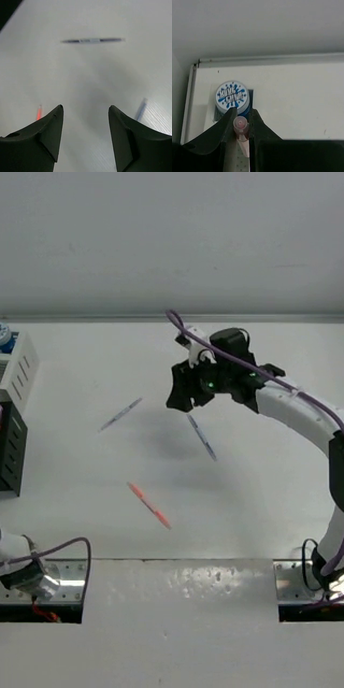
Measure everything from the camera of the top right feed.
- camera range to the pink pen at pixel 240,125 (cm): 11.1
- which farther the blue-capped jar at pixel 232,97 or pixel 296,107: pixel 296,107
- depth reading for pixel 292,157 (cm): 3.2
